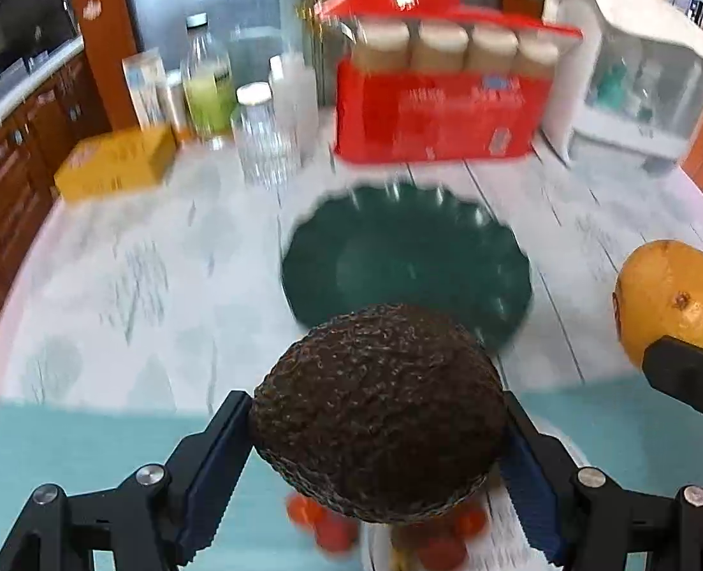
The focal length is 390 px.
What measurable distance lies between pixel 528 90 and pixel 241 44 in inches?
15.75

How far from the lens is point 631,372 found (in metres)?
0.31

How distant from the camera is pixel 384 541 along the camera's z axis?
0.24 metres

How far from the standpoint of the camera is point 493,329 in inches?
13.07

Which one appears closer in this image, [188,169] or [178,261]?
[178,261]

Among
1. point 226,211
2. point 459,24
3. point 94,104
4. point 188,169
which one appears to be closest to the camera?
point 459,24

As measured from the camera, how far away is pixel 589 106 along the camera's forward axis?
1.383 ft

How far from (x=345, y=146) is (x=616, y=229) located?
1.243 ft

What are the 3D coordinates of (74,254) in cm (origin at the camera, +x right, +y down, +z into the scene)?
(-36.0, -4.2, 41.5)

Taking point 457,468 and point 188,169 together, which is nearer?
point 457,468

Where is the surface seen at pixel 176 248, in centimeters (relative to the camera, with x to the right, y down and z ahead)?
(-20.0, -4.3, 41.5)

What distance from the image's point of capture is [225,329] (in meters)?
0.35

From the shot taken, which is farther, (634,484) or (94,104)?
(94,104)

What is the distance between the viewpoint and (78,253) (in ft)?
1.36

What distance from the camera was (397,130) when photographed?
44.7 cm

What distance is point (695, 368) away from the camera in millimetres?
82

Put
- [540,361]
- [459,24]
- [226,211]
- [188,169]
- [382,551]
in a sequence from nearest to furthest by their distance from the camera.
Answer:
[382,551]
[540,361]
[459,24]
[226,211]
[188,169]

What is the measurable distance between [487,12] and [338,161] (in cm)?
27.6

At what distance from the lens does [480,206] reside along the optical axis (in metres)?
0.41

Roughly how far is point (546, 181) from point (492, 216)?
0.16 metres

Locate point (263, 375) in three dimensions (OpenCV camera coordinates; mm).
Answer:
(-76, 76, 324)

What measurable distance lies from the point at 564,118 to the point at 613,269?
0.777 ft

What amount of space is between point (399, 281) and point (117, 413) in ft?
0.97
